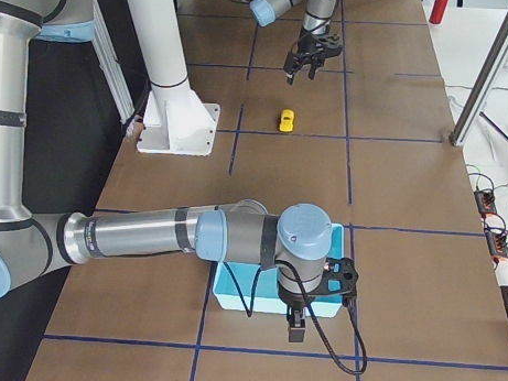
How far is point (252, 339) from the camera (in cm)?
103.3
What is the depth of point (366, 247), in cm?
119.6
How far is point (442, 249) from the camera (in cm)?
119.1
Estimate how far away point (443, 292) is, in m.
1.111
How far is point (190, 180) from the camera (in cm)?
134.5
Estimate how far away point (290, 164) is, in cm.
138.8
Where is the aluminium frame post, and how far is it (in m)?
(496, 63), 1.174 m
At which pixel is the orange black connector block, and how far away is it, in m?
(497, 239), 1.288 m
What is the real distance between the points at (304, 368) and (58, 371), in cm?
59.7
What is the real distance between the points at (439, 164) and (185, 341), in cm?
100.5
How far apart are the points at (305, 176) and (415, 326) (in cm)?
58.7
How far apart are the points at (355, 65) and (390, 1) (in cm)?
62.0
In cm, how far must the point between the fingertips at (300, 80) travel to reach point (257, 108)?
28.0
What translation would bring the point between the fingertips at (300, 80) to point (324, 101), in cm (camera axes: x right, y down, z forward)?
11.1, -1.6, 26.0
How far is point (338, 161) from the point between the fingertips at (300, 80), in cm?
29.4
